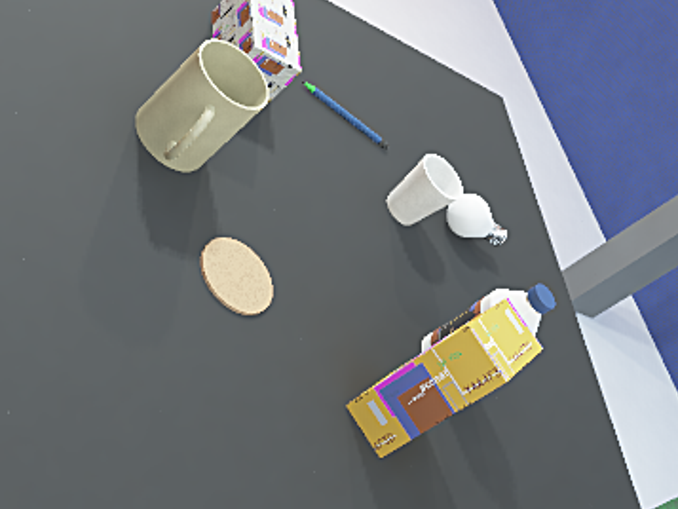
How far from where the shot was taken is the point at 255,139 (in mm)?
1207

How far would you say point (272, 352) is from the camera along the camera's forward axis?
104.2 cm

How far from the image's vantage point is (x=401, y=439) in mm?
1048

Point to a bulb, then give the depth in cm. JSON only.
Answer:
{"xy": [473, 219], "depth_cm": 136.1}

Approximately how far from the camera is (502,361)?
0.985 m

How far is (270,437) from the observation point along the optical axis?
0.982 m

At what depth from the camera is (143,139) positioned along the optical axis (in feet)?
3.514

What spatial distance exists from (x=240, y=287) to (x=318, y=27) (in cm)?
52.0

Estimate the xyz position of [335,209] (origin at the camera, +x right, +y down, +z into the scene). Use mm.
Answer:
(-5, -52, 1241)

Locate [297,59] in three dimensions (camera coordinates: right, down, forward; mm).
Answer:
(-48, -221, 1210)

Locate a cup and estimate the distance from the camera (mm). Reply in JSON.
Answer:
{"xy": [422, 192], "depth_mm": 1282}

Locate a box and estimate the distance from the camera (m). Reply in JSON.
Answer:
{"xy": [261, 29], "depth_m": 1.192}

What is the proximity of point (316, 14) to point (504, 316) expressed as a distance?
0.608 m

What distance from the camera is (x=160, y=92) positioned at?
106.1 centimetres

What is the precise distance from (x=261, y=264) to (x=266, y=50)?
250mm

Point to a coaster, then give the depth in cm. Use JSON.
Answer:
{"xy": [236, 276], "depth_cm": 105.8}

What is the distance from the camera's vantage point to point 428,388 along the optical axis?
1.018 metres
